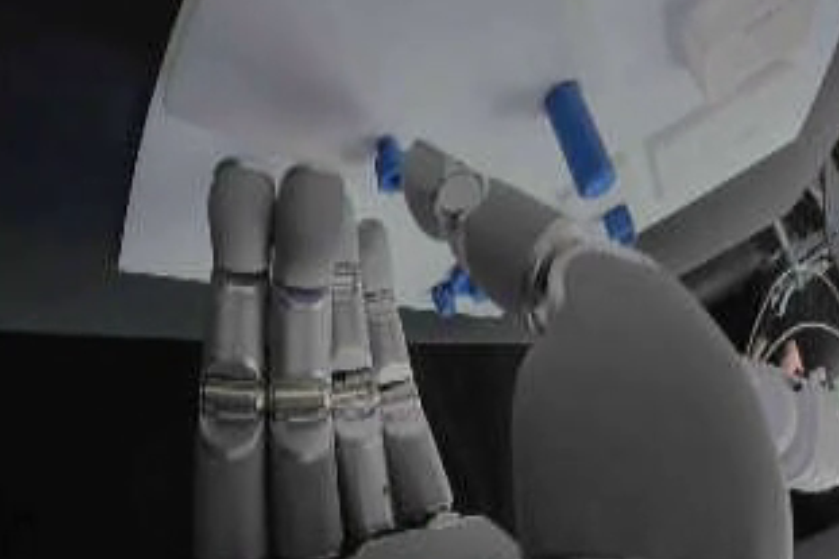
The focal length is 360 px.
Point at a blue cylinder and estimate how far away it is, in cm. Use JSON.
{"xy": [570, 117], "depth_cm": 13.1}
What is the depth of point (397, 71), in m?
0.12
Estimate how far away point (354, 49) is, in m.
0.11
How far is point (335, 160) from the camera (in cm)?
14.7
